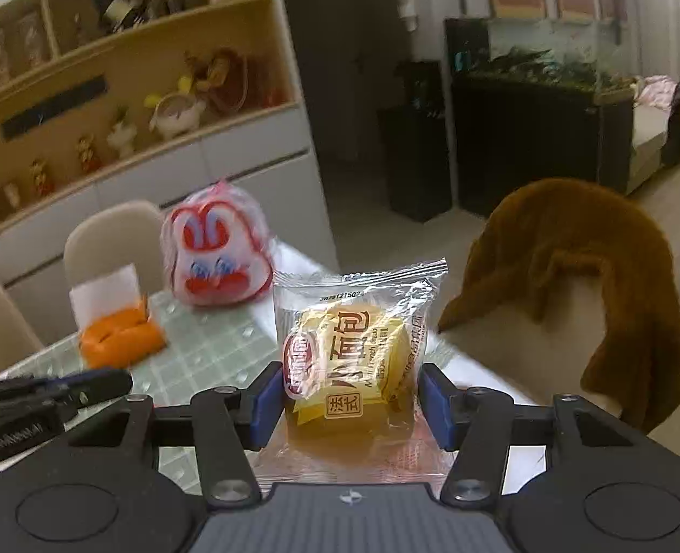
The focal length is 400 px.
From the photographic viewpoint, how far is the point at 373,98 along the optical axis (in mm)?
2794

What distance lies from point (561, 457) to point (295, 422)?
0.080m

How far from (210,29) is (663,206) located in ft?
9.770

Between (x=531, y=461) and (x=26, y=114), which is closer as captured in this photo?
(x=531, y=461)

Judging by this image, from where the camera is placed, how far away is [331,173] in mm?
3347

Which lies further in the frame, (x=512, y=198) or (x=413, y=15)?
(x=413, y=15)

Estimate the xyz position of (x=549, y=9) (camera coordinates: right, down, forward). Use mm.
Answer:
(1553, -2008, 2245)

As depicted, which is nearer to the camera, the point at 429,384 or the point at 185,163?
the point at 429,384

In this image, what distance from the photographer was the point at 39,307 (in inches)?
48.15

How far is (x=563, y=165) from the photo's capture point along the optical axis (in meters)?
1.727

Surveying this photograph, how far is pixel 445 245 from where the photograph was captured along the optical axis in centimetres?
225.7

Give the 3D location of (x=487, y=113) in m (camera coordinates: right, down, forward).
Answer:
(0.812, -0.903, 2.009)

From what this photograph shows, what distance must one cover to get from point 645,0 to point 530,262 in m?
4.120

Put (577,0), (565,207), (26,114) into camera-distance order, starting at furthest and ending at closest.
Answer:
1. (577,0)
2. (26,114)
3. (565,207)

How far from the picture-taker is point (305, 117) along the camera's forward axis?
152.8 cm

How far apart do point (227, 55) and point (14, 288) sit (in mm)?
1273

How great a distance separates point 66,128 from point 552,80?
217.0cm

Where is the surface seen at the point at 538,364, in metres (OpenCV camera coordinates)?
(0.419, 0.187, 0.768)

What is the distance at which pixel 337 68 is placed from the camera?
2930 mm

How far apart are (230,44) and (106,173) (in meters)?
0.756

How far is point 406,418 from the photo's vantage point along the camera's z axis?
4.66 inches

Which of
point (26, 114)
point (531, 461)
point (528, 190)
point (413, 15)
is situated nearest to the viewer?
point (531, 461)

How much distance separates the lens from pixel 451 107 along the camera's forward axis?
7.289 ft
